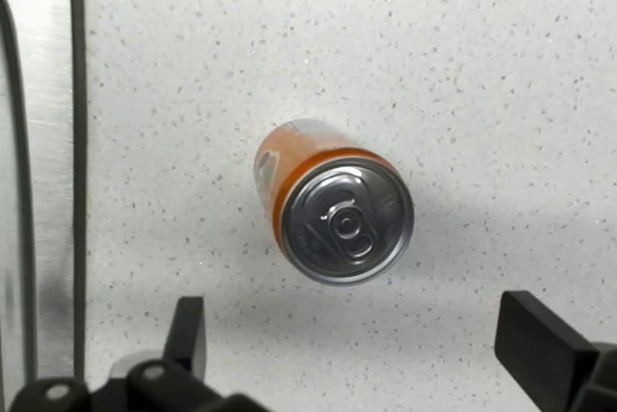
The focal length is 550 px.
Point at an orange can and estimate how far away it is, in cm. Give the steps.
Position in the image: (331, 189)
Edge pixels: (293, 263), (362, 147)
Span in the image = sqrt((362 - 293)^2 + (263 - 147)^2) = 135 px
Actual span: about 5.1 cm
Depth = focal length * actual span / span in the image = 550 * 5.1 / 135 = 20.8 cm
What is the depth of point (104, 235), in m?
0.31
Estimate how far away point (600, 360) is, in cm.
11.9
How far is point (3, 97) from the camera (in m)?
0.28
